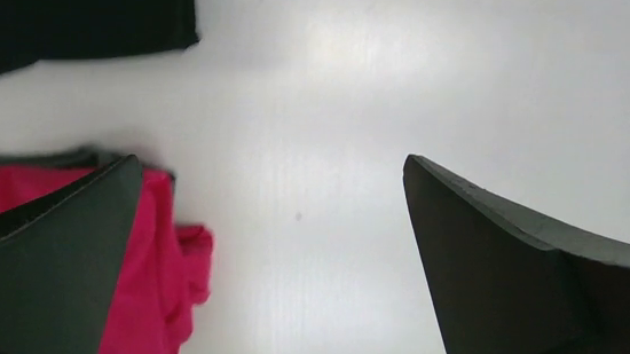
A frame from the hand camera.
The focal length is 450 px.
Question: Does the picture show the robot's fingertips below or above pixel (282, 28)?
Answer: In the picture, the robot's fingertips are below pixel (282, 28).

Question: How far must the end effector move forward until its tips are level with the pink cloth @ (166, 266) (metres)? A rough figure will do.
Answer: Around 0.04 metres to go.

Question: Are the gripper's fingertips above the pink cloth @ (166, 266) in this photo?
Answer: Yes.

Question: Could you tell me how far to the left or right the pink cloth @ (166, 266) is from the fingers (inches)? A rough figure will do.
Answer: About 3 inches to the left.

